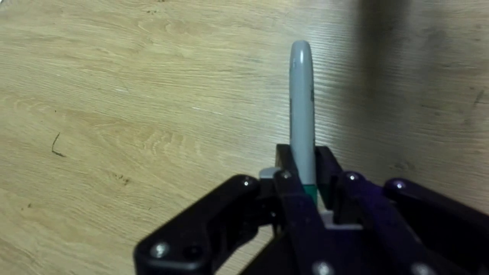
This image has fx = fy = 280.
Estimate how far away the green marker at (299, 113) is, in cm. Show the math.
True size: about 1.4 cm
Endpoints: (289, 113), (314, 113)
Size in pixels = 314 - 289 = 25 px
Depth = focal length * true size / size in pixels = 280 * 1.4 / 25 = 15.7 cm
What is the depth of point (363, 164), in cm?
28.4
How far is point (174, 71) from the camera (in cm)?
37.4
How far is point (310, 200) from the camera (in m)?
0.101
